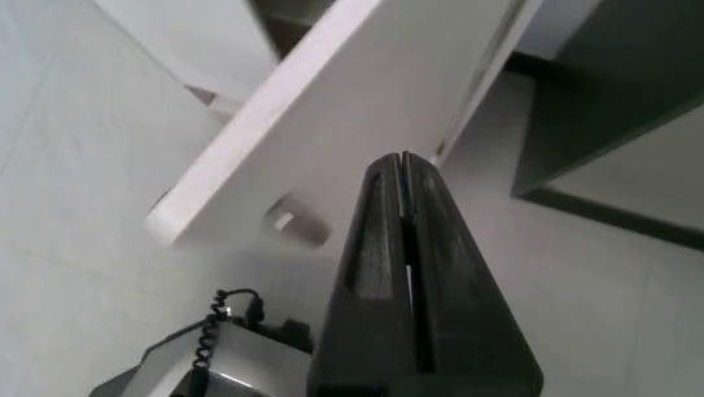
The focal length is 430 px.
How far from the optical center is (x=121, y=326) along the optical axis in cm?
103.8

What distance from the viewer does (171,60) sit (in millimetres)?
758

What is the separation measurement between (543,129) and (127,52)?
3.352 feet

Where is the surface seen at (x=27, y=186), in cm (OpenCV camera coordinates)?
(-80.6, -3.1, 109.0)

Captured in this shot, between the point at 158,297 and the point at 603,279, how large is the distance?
3.437ft

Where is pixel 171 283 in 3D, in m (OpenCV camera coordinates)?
(-0.428, 0.202, 1.036)

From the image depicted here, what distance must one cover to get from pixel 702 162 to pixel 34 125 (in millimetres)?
1384

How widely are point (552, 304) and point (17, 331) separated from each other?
1.277 meters

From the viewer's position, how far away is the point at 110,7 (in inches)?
23.93

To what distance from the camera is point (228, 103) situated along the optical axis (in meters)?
1.038

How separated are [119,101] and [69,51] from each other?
0.653ft

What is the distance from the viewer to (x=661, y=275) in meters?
0.952

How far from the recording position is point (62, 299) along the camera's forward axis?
3.467ft

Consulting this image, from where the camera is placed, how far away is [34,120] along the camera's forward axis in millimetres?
1105

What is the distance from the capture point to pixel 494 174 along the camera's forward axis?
1.001m

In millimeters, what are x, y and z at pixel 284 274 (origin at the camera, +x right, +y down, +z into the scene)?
(-158, 179, 1018)

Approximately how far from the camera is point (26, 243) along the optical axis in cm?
107.8

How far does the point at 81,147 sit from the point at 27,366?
1.761 feet
